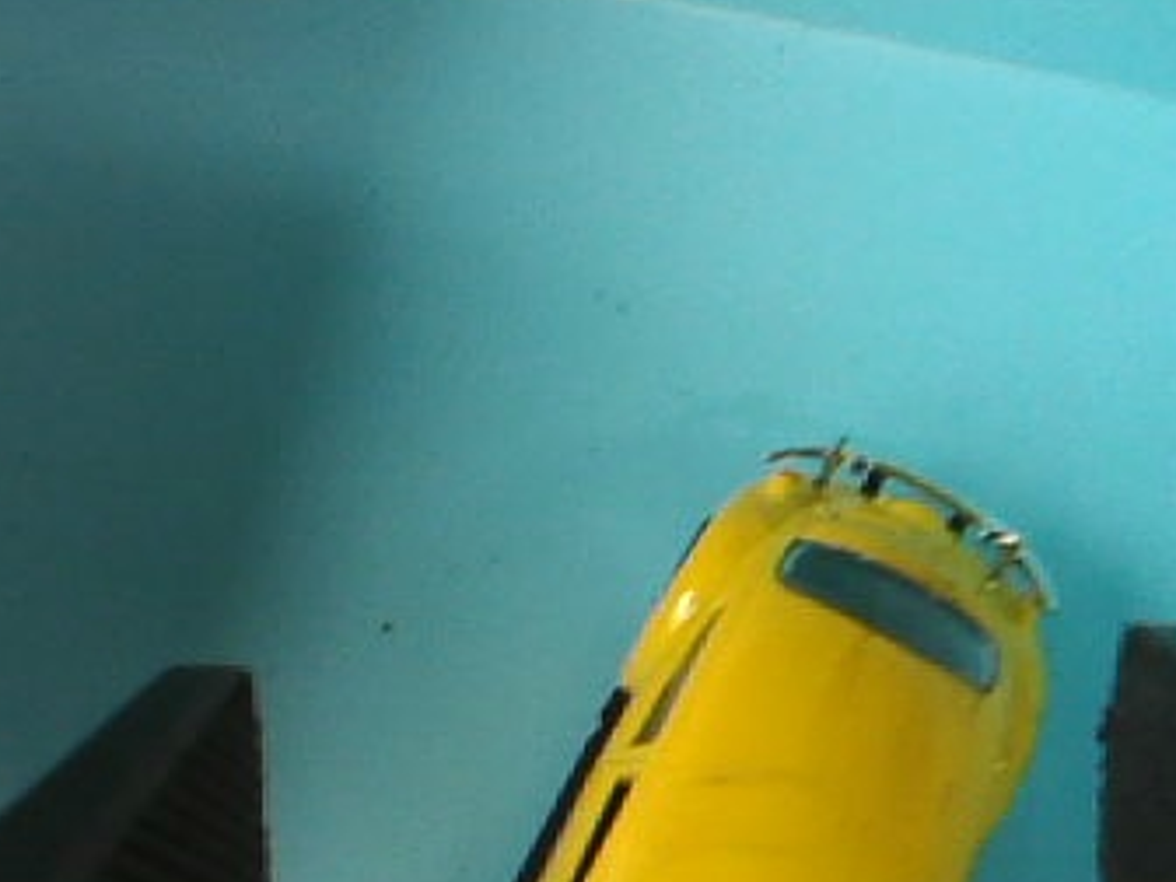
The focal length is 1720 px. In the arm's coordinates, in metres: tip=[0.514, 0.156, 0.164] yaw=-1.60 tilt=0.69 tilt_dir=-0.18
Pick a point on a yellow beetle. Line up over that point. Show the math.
Yellow beetle: pixel (782, 855)
Where the gripper would land: (619, 849)
Offset right in the picture ≈ 0.017 m
Offset up in the picture ≈ -0.001 m
Picture right, in the arm's axes = (cos(yaw), sin(yaw)) = (cos(-1.60), sin(-1.60)) = (-0.029, -1.000)
Picture up, in the arm's axes = (-sin(yaw), cos(yaw)) = (1.000, -0.029)
Move = offset right × picture right + offset up × picture up = 0.017 × (-0.029, -1.000) + (-0.001) × (1.000, -0.029) = (-0.001, -0.017) m
New position = tip + move = (0.514, 0.156) + (-0.001, -0.017) = (0.513, 0.139) m
Length of the move = √((-0.001)² + (-0.017)²) = 0.017 m
Lined up already (within 0.02 m)? 0.017 < 0.02, so yes
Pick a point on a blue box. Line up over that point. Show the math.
Blue box: pixel (418, 187)
Where the gripper would land: (619, 849)
Offset right in the picture ≈ -0.029 m
Offset up in the picture ≈ 0.087 m
Picture right, in the arm's axes = (cos(yaw), sin(yaw)) = (cos(-1.60), sin(-1.60)) = (-0.029, -1.000)
Picture up, in the arm's axes = (-sin(yaw), cos(yaw)) = (1.000, -0.029)
Move = offset right × picture right + offset up × picture up = -0.029 × (-0.029, -1.000) + 0.087 × (1.000, -0.029) = (0.088, 0.026) m
New position = tip + move = (0.514, 0.156) + (0.088, 0.026) = (0.602, 0.182) m
Length of the move = √(0.088² + 0.026²) = 0.092 m
Lined up already (within 0.02 m)? 0.092 ≥ 0.02, so no
